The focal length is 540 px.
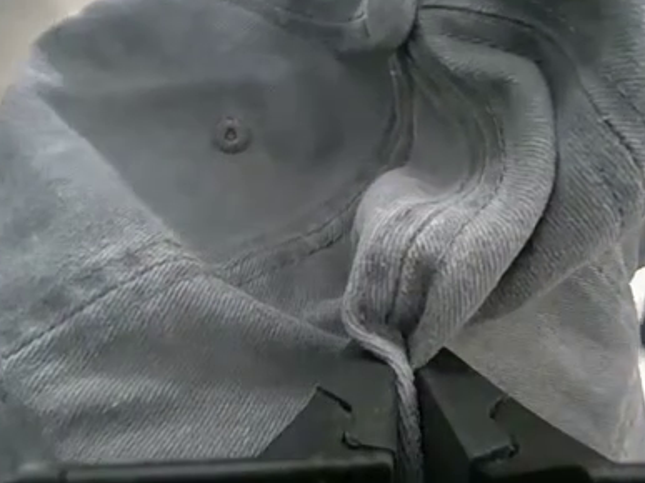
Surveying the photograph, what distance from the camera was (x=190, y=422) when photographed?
10.8 centimetres

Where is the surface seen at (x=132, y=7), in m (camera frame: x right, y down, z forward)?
(-0.051, -0.064, 0.151)

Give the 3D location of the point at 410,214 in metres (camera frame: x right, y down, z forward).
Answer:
(0.016, -0.005, 0.098)

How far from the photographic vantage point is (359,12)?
135mm

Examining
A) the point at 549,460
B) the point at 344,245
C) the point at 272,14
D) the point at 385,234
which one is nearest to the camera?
the point at 549,460

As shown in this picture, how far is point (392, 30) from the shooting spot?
0.125 metres

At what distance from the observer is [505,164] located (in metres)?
0.102

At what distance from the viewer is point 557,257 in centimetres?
9.9

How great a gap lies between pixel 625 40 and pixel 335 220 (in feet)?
0.230

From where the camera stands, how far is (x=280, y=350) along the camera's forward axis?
109 mm

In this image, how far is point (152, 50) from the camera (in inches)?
5.93

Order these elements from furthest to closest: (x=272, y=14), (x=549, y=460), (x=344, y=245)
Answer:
(x=272, y=14)
(x=344, y=245)
(x=549, y=460)

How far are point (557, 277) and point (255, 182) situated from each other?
77 millimetres

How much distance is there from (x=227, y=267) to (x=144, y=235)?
0.064ft

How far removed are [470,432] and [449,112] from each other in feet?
0.246

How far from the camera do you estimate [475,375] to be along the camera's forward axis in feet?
0.265

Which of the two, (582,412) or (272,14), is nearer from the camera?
(582,412)

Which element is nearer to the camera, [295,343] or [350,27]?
[295,343]

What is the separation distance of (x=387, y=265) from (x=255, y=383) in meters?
0.039

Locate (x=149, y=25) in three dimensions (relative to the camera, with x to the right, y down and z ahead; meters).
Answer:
(-0.047, -0.058, 0.150)

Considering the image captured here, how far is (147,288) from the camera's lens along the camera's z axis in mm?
112

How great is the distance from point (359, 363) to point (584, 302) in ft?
0.193
